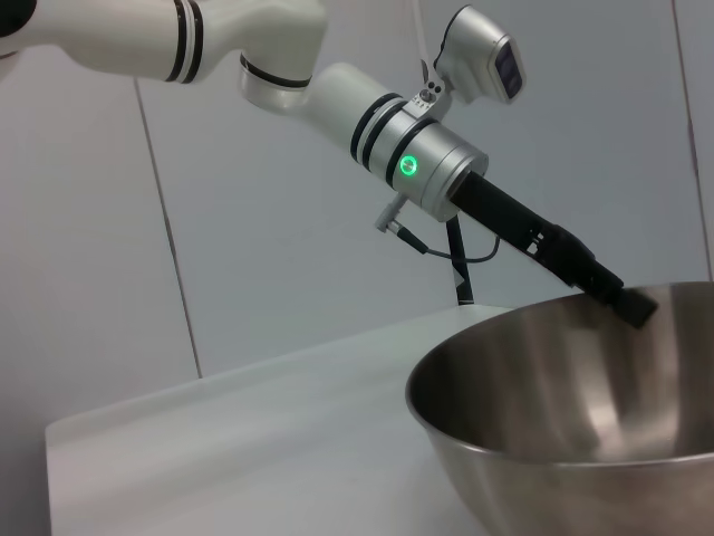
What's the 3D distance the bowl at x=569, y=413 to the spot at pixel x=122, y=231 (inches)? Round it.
They're about 23 in apart.

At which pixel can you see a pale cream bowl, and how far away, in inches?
I'd need a view that shows the pale cream bowl, and this one doesn't.

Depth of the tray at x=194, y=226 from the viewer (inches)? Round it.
I can't spot any tray.

